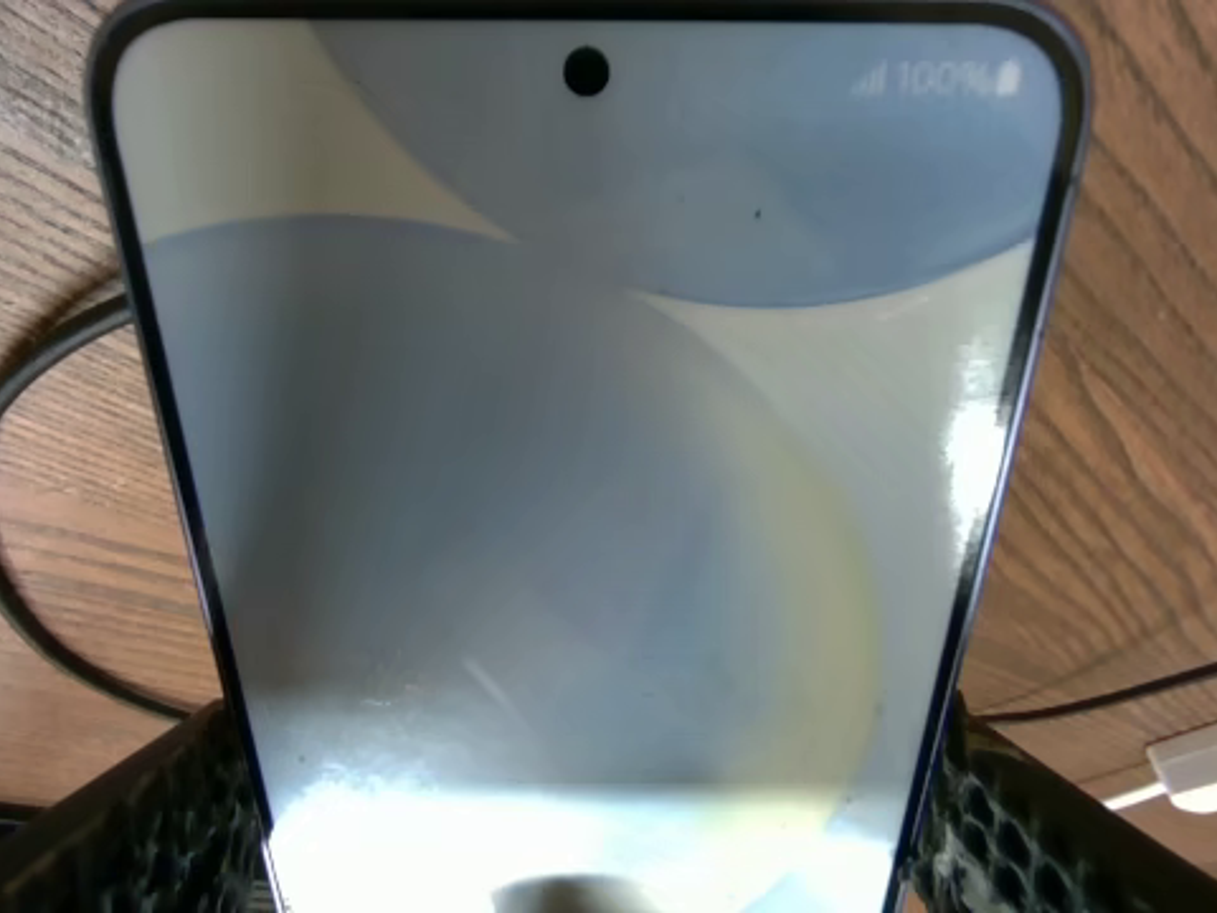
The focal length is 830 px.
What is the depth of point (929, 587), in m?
0.078
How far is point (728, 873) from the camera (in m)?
0.095
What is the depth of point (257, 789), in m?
0.089
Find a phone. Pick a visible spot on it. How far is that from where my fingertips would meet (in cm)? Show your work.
Where the fingertips would meet: at (597, 749), depth ≈ 9.5 cm
Phone: at (589, 265), depth ≈ 6.5 cm
Ahead = object depth - fingertip depth = 6.5 - 9.5 = -3.0 cm
Right of the fingertips ≈ 0.0 cm
Down from the fingertips ≈ -4.9 cm
Distance = √(ahead² + right² + down²) = √((-3.0)² + 0.0² + (-4.9)²) = 5.7 cm
